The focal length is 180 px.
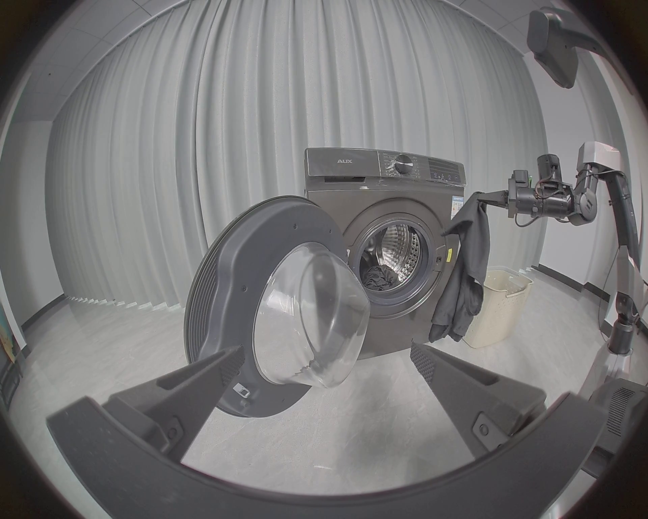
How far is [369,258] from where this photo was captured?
89.1 centimetres

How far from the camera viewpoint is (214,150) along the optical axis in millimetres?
820

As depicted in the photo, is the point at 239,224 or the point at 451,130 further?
the point at 451,130

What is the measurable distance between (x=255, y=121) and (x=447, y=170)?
98.5 cm

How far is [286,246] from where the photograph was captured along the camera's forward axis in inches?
10.57

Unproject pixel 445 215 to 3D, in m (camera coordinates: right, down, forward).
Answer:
(0.453, -0.159, 0.562)

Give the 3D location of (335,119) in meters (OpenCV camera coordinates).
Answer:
(0.068, -0.825, 0.867)

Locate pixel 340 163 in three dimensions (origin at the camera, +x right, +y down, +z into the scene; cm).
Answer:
(4.8, -27.2, 46.5)

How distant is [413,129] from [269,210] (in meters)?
1.20

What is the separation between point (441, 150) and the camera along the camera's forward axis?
3.085ft

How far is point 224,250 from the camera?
0.19m

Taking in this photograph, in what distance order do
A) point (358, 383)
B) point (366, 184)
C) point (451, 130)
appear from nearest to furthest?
1. point (366, 184)
2. point (358, 383)
3. point (451, 130)

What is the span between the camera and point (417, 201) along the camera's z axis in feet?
1.76

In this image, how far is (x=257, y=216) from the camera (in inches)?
8.85

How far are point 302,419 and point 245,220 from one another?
0.69 m

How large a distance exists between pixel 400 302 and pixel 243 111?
129.9 cm

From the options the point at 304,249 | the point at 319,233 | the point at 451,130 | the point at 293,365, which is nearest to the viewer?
the point at 293,365

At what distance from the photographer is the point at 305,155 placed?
0.46m

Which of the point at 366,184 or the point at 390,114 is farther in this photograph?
the point at 390,114

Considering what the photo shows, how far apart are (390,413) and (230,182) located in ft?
4.41

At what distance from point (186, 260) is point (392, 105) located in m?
1.66

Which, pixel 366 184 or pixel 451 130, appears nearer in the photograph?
pixel 366 184

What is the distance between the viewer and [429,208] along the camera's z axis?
1.797ft
